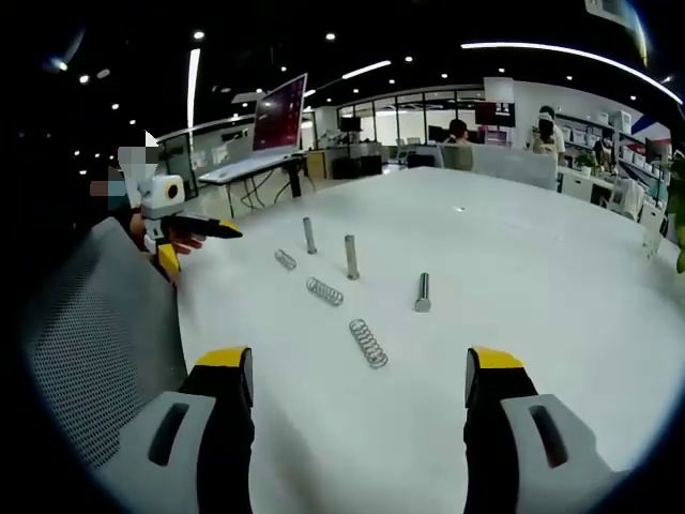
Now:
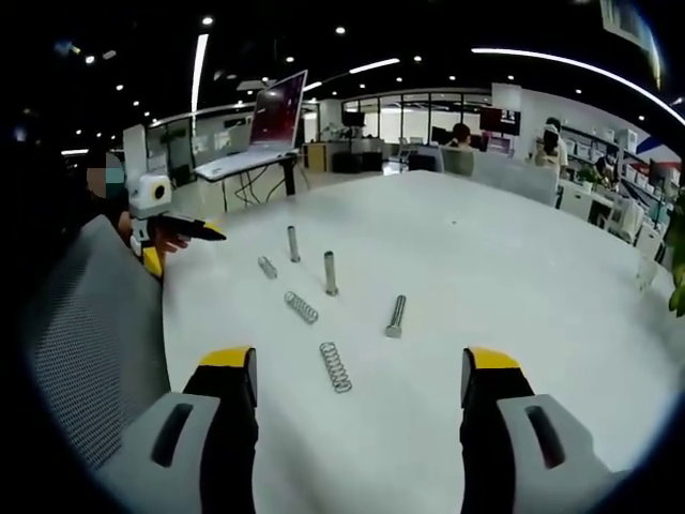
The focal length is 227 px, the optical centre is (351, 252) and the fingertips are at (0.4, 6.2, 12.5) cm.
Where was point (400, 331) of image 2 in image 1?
[429, 304]
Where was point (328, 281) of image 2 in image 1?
[349, 265]
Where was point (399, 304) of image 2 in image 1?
[423, 280]
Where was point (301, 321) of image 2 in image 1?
[326, 305]
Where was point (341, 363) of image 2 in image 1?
[374, 338]
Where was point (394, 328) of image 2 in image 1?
[423, 301]
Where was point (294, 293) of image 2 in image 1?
[316, 279]
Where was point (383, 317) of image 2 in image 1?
[410, 293]
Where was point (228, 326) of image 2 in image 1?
[250, 318]
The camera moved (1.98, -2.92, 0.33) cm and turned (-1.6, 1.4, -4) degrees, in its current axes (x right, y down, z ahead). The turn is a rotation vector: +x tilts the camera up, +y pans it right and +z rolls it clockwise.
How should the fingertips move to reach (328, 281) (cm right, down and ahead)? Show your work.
Same point in image 1: (349, 265)
Lens distortion: small
With the camera's turn undone = (349, 265) rotated by (1.6, -1.4, 4) degrees = (343, 258)
Parallax in y = 258 - 281 = -23 px
Pixels from centre = 258 - 252 = 6 px
Depth = (focal length * move down - pixels from centre * move ahead) / parallax = (227 * (-2.92) - 6 * 0.33) / (-23) = (-662.84 - 1.98) / (-23) = -664.82 / (-23) = 28.9 cm
Right of the camera = (x - centre x) * depth / focal length = (328 - 351) * 28.9 / 227 = -2.9 cm
Down from the camera = (y - centre y) * depth / focal length = (281 - 252) * 28.9 / 227 = 3.7 cm
From the fingertips = (right, down, depth) - fingertips = (-2.9, 3.7, 28.9) - (0.4, 6.2, 12.5) = (-3.3, -2.5, 16.4) cm
Between the fingers? no
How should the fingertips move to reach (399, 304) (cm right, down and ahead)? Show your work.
Same point in image 1: (423, 280)
Lens distortion: small
With the camera's turn undone = (423, 280) rotated by (1.6, -1.4, 4) degrees = (415, 278)
Parallax in y = 278 - 304 = -26 px
Pixels from centre = 278 - 252 = 26 px
Depth = (focal length * move down - pixels from centre * move ahead) / parallax = (227 * (-2.92) - 26 * 0.33) / (-26) = (-662.84 - 8.58) / (-26) = -671.42 / (-26) = 25.8 cm
Right of the camera: about 5.7 cm
Down from the camera: about 6.1 cm
From the fingertips = (right, down, depth) - fingertips = (5.7, 6.1, 25.8) - (0.4, 6.2, 12.5) = (5.3, -0.1, 13.3) cm
Between the fingers? no
